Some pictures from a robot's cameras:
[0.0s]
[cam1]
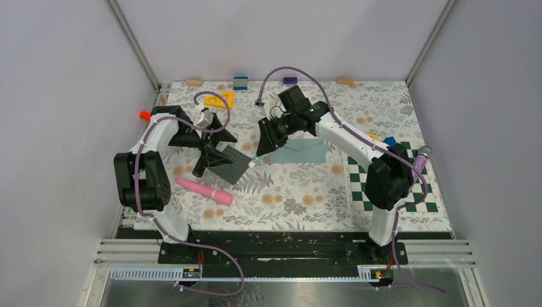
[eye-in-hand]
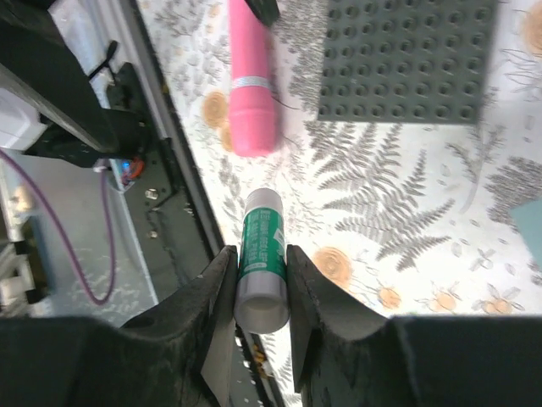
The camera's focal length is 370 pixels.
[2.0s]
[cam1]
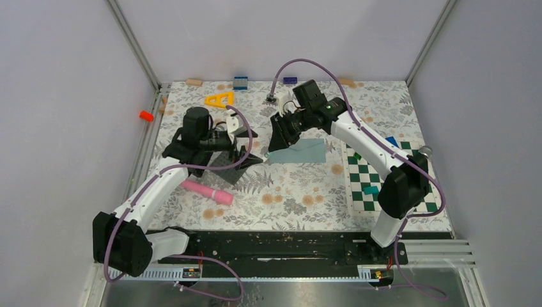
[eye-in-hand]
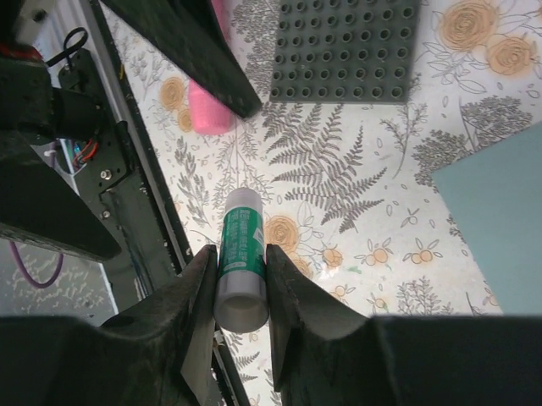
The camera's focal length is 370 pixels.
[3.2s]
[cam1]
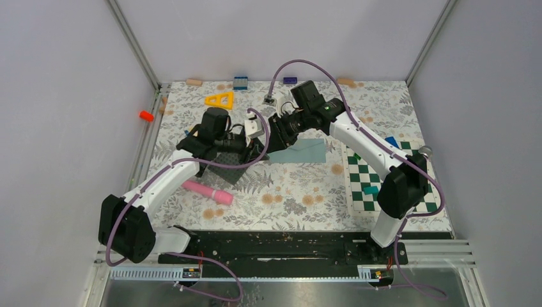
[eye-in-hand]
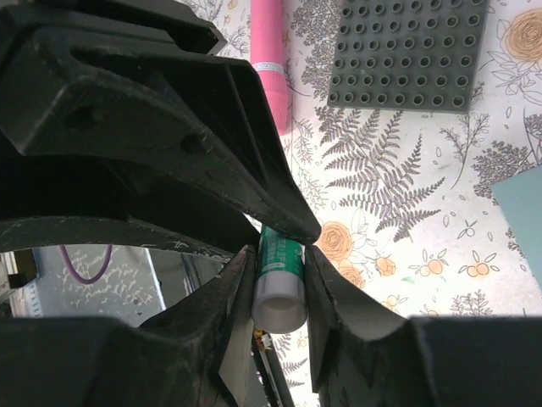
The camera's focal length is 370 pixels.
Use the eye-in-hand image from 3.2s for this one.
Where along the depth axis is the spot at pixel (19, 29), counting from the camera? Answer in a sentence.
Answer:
The distance between the camera and the spot at pixel (19, 29) comes out to 6.7 cm.
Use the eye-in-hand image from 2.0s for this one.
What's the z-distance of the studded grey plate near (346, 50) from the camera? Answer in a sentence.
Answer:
The camera sees the studded grey plate near (346, 50) at a depth of 32.8 cm.
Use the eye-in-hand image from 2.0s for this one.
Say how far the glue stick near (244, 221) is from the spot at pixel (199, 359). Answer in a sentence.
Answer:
The Euclidean distance from the glue stick near (244, 221) to the spot at pixel (199, 359) measures 7.9 cm.
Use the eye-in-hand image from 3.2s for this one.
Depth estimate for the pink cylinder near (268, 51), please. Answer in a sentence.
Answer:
The pink cylinder near (268, 51) has a depth from the camera of 37.1 cm.
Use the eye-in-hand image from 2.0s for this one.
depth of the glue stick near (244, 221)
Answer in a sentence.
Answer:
The depth of the glue stick near (244, 221) is 16.1 cm.
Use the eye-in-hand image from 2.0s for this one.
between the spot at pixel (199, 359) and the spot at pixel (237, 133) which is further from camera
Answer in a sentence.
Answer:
Of the spot at pixel (199, 359) and the spot at pixel (237, 133), the one with the larger depth is the spot at pixel (237, 133).
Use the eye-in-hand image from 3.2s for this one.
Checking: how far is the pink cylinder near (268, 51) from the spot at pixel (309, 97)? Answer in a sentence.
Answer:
A straight line from the pink cylinder near (268, 51) to the spot at pixel (309, 97) would be 6.2 cm long.
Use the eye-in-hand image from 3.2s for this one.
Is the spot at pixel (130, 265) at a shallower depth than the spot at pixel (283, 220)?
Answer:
No
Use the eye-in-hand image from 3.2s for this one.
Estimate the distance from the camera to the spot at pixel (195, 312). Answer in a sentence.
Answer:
The distance between the camera and the spot at pixel (195, 312) comes out to 8.0 cm.
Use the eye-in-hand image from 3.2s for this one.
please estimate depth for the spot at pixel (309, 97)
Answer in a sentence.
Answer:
Relative to the camera, the spot at pixel (309, 97) sits at a depth of 38.3 cm.
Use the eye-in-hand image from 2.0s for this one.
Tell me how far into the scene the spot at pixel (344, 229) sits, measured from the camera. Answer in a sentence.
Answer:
The camera depth at the spot at pixel (344, 229) is 34.7 cm.
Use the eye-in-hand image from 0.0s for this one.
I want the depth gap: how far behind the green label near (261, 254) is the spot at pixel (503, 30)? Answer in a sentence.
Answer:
The depth of the spot at pixel (503, 30) exceeds that of the green label near (261, 254) by 10.9 cm.
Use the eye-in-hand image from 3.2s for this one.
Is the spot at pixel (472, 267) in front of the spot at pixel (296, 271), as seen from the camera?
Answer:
No
